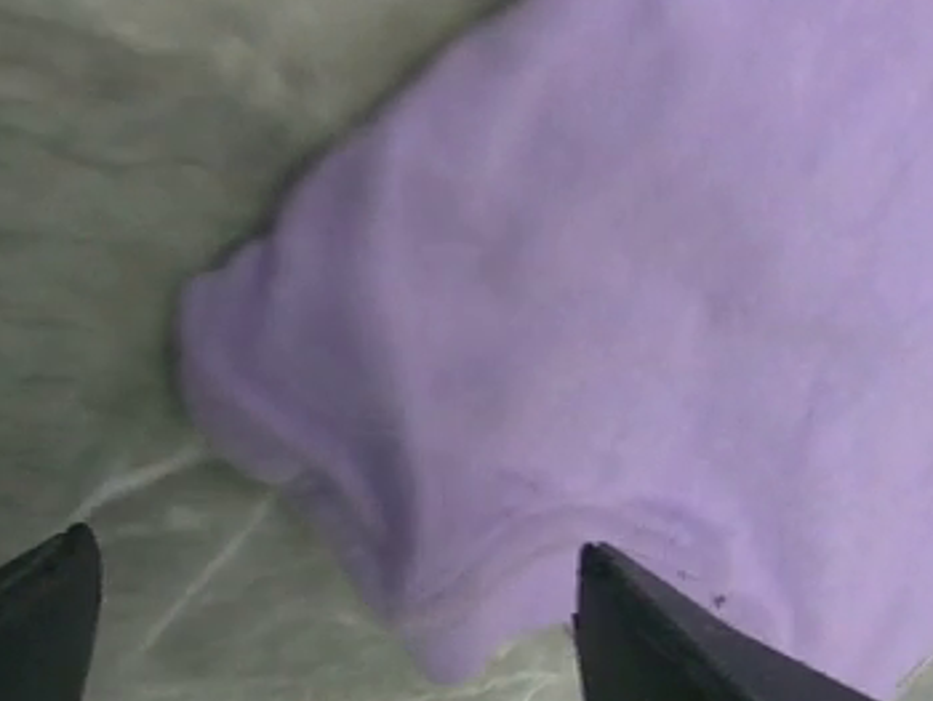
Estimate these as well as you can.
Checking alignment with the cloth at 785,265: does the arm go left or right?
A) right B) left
A) right
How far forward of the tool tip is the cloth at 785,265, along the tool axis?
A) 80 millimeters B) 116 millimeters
A) 80 millimeters
